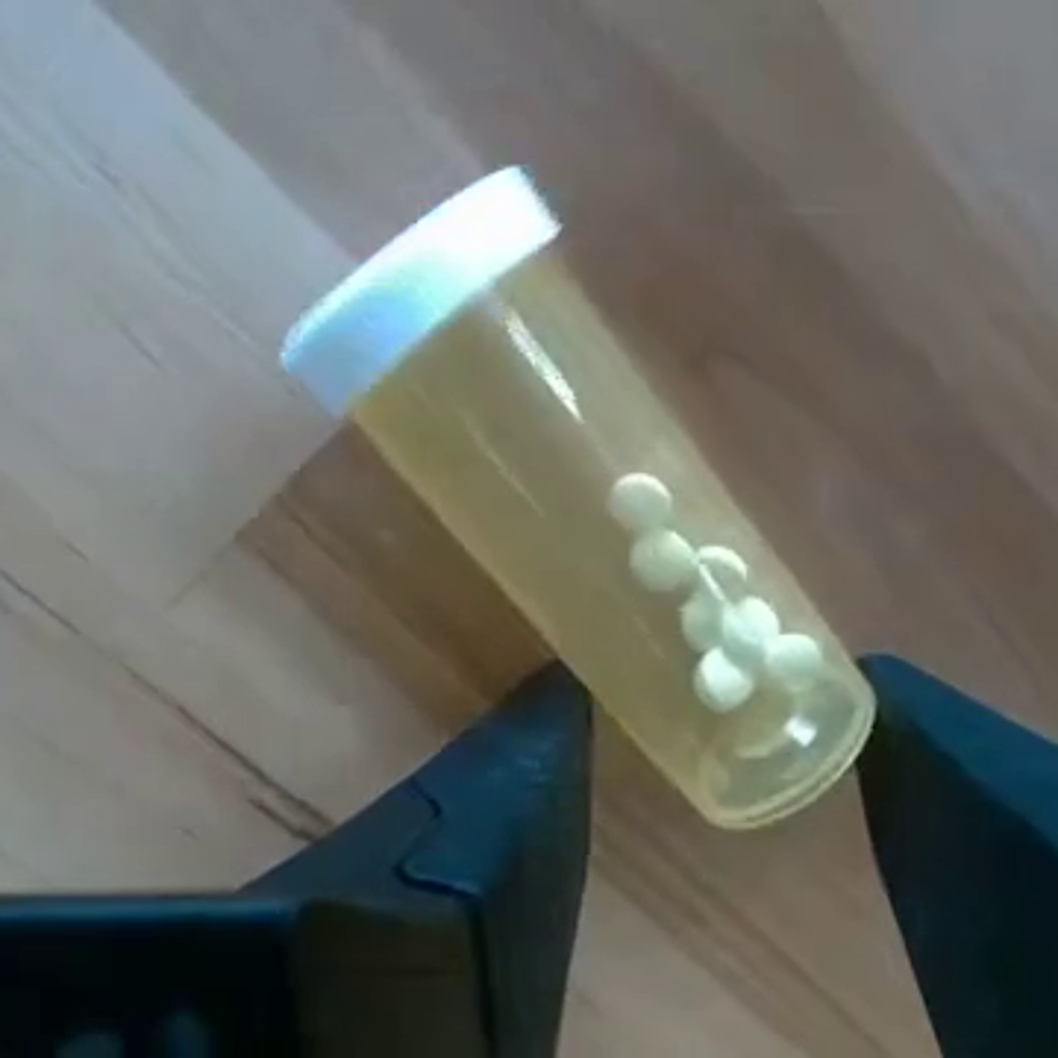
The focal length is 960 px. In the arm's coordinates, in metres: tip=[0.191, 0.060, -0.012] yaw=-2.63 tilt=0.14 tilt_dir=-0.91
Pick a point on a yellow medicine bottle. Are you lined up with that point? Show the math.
Yellow medicine bottle: pixel (568, 504)
Going straight down, the gripper lands at: (740, 692)
Gap right in the picture ≈ -0.018 m
Gap up in the picture ≈ 0.026 m
Picture right, in the arm's axes = (cos(yaw), sin(yaw)) = (cos(-2.63), sin(-2.63)) = (-0.872, -0.490)
Picture up, in the arm's axes = (-sin(yaw), cos(yaw)) = (0.490, -0.872)
Move = gap right × picture right + gap up × picture up = -0.018 × (-0.872, -0.490) + 0.026 × (0.490, -0.872) = (0.028, -0.014) m
Target = tip + move = (0.191, 0.060) + (0.028, -0.014) = (0.219, 0.046) m
Distance to move = √(0.028² + (-0.014)²) = 0.031 m
Lined up (within 0.02 m)? 0.031 ≥ 0.02, so no
